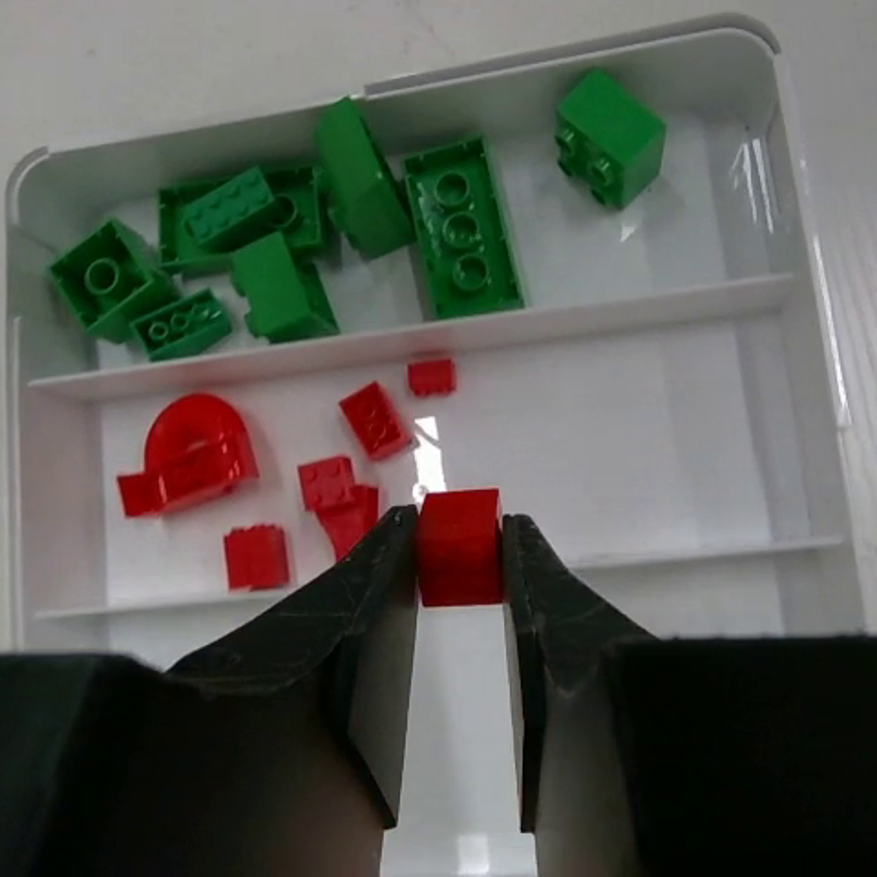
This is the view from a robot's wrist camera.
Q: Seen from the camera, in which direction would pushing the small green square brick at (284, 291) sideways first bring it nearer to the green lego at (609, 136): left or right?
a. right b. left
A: a.
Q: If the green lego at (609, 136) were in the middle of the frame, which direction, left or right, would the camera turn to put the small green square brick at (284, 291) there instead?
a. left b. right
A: a.
